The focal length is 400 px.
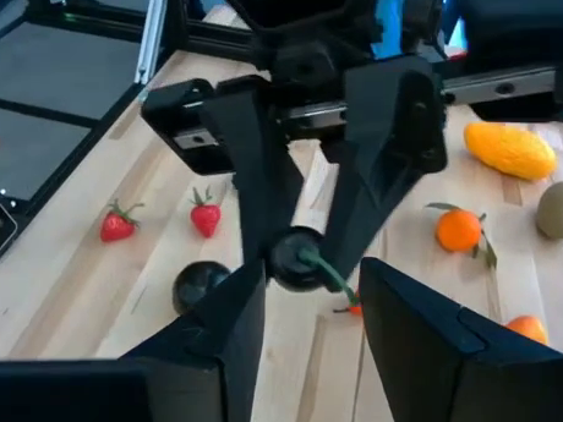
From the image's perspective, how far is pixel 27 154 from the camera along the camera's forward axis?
5.526 feet

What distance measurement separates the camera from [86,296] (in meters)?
0.37

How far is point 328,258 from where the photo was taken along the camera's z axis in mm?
132

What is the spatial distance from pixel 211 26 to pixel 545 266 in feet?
2.03

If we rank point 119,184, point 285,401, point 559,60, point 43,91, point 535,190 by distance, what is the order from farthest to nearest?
point 43,91 → point 535,190 → point 119,184 → point 285,401 → point 559,60

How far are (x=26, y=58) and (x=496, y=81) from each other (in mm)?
2617

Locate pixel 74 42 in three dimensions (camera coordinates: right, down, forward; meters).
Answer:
(-1.198, -0.976, 2.294)

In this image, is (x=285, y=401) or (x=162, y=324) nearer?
(x=285, y=401)

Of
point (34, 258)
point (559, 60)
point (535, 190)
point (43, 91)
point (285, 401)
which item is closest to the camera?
point (559, 60)

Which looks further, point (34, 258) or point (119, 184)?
point (119, 184)

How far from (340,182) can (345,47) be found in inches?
2.45

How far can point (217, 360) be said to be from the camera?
0.06 meters

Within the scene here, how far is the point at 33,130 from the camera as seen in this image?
179.0cm

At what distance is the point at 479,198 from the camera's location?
486mm

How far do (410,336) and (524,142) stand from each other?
1.682 feet

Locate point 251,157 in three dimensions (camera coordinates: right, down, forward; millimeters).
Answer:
(-12, -22, 160)

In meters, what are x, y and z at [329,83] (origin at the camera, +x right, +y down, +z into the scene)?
(0.021, -0.054, 0.170)

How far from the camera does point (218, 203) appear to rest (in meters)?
0.46

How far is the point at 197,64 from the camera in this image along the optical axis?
64.6 centimetres

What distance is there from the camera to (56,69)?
6.917 feet

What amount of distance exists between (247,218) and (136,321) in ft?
0.85

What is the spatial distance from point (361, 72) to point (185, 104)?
0.292 ft

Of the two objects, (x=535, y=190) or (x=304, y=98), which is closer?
(x=304, y=98)
